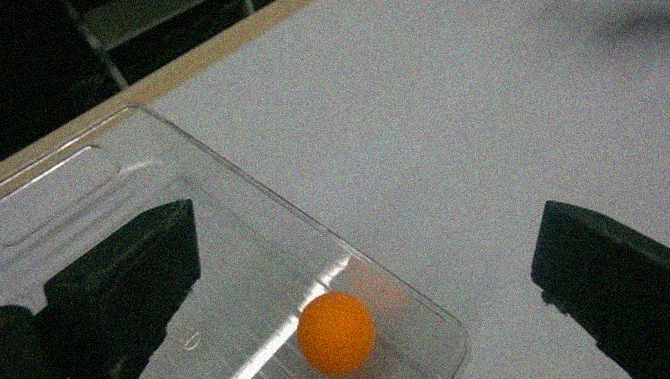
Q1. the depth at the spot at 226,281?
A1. Relative to the camera, the spot at 226,281 sits at a depth of 234 millimetres.

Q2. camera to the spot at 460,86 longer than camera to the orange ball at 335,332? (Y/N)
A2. Y

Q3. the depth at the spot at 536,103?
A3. The estimated depth of the spot at 536,103 from the camera is 310 millimetres.

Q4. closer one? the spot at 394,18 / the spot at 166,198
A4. Comparing how far the spot at 394,18 and the spot at 166,198 are from the camera, the nearer is the spot at 166,198.

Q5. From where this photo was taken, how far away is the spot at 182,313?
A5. The picture puts the spot at 182,313 at a depth of 223 millimetres.

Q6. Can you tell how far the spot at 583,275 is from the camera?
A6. From the viewpoint of this photo, the spot at 583,275 is 74 millimetres away.

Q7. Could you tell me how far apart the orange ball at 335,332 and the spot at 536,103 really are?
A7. As the crow flies, the orange ball at 335,332 to the spot at 536,103 is 276 millimetres.

